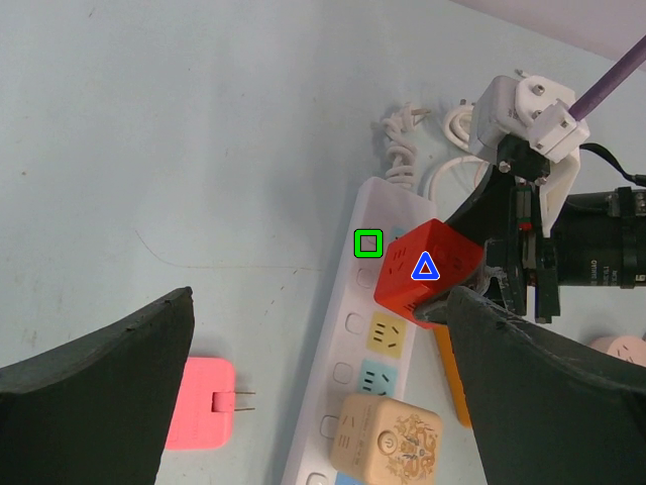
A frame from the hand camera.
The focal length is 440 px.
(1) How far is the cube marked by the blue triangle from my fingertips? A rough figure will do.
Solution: approx. 7 in
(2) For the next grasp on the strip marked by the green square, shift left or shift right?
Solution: right
